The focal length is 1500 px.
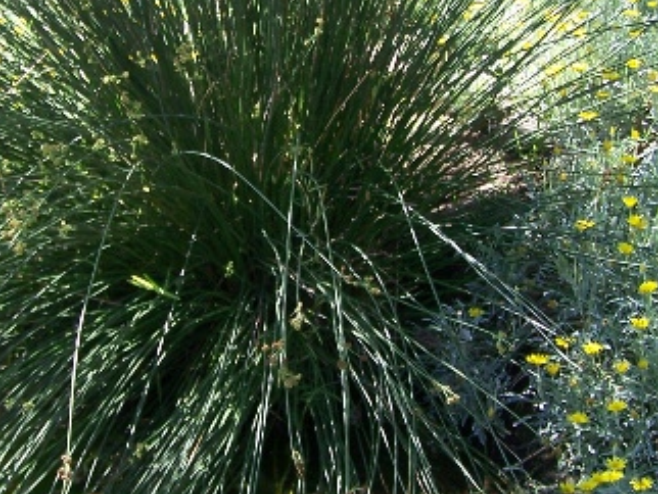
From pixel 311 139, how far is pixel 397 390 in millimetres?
657

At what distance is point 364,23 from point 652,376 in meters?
1.06

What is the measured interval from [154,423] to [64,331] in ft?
1.02

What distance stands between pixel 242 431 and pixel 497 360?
25.8 inches

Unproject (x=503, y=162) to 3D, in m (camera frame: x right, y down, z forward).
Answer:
(0.46, -0.23, 4.01)

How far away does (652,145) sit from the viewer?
430 centimetres

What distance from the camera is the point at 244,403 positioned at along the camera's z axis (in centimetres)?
336

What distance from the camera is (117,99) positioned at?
352 cm

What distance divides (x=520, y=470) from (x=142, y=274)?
1007mm

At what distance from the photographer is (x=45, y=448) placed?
3525 mm

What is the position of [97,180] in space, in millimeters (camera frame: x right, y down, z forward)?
(-539, -154, 3461)

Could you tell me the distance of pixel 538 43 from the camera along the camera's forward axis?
12.5 feet

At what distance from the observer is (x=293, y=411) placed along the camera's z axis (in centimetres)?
345

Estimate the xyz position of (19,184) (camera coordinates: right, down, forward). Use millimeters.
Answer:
(-720, -144, 3450)

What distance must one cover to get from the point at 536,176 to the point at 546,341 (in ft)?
1.97

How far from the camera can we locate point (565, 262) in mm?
3741

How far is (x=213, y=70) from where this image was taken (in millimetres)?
3472

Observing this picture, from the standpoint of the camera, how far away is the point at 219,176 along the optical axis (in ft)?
11.7
